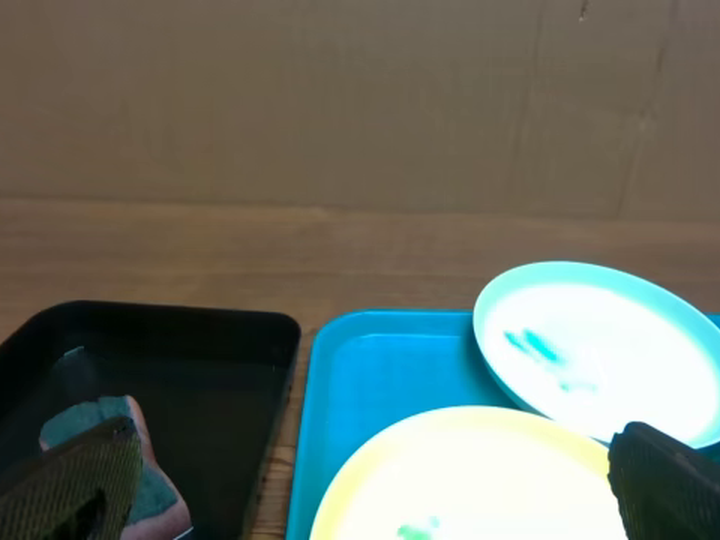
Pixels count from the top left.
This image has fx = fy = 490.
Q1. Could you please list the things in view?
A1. Two plates, a blue tray, a black tray, a sponge-like object, gripper fingers and a wooden surface.

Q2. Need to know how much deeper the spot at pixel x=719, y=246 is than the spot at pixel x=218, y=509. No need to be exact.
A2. 288 millimetres

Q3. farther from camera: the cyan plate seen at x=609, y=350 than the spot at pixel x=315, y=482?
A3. yes

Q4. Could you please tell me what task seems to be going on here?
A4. It looks like a sponge is being used to clean up marked plates.

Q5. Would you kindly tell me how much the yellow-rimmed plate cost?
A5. I'm sorry, but I can't tell its price from a photo.

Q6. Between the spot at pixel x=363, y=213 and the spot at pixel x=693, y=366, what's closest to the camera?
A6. the spot at pixel x=693, y=366

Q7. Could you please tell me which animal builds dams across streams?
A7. The beaver.

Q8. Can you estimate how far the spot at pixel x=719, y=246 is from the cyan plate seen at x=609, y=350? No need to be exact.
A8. 304 millimetres

